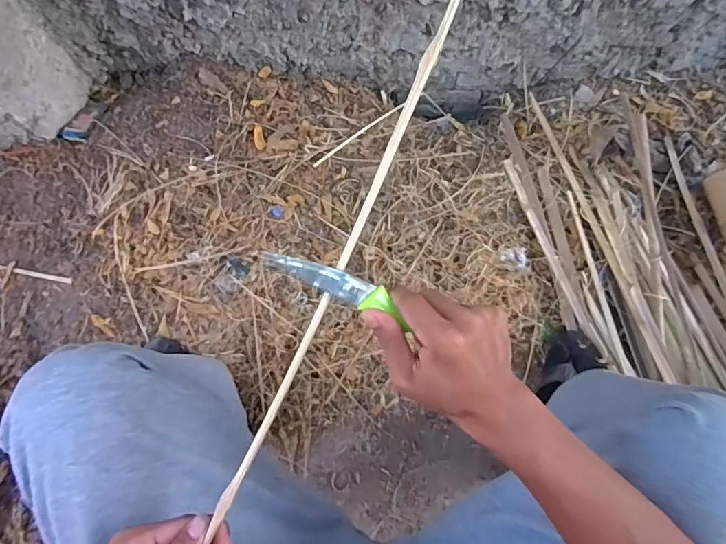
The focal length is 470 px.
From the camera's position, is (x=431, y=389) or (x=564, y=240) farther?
(x=564, y=240)

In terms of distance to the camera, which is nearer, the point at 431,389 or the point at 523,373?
the point at 431,389

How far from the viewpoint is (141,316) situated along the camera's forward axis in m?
0.931

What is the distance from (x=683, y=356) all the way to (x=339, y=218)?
2.196ft

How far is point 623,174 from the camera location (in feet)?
3.000

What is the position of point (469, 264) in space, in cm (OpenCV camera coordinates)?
(20.7, -1.9, 88.7)

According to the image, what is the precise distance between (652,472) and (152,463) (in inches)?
16.72

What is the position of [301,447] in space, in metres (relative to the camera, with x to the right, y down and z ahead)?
(-0.101, 0.294, 0.862)

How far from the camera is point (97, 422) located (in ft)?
1.392

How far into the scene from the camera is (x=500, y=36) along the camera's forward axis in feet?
2.932

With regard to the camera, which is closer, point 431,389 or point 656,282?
point 431,389

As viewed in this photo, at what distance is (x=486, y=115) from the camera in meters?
1.096

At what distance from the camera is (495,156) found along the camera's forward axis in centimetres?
96.9

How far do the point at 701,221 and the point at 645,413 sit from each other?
2.131ft

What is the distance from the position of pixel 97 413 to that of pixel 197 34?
80.7 cm

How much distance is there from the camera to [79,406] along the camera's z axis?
42.2 cm

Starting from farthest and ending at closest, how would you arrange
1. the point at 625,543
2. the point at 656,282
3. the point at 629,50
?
the point at 629,50 > the point at 656,282 > the point at 625,543

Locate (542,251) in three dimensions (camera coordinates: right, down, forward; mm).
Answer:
(361, -45, 910)

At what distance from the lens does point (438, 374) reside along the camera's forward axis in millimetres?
348

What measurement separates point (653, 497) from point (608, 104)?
0.850 metres

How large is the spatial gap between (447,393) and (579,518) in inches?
5.04

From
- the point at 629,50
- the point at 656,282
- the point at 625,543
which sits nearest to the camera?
the point at 625,543

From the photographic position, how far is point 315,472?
2.794 feet
